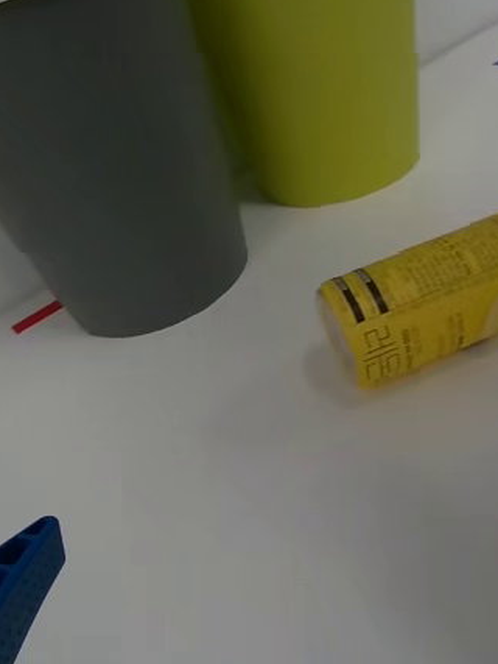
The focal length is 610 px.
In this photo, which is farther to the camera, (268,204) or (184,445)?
(268,204)

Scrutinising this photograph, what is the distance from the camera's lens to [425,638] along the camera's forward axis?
8.94 inches

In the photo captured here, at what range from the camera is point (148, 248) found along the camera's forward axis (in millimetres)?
423

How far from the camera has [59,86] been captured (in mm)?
347

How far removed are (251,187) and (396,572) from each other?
437mm

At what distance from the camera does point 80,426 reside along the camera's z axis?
0.41 meters

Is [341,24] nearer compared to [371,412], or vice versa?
[371,412]

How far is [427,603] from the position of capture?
23.8 cm

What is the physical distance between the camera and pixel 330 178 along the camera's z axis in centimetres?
51.7

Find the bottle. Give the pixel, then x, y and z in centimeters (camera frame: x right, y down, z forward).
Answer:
(476, 290), at (12.0, -2.2, 31.4)

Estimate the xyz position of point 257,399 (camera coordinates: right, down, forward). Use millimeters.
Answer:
(6, 41, 372)

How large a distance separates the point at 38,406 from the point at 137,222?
148 millimetres

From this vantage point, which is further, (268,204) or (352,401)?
(268,204)

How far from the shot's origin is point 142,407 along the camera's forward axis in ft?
1.32

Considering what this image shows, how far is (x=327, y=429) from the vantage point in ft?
1.10

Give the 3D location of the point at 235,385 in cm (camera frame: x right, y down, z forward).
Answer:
(-0.8, 3.4, 38.9)

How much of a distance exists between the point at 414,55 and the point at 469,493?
36.9 cm

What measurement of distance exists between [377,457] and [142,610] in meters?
0.14
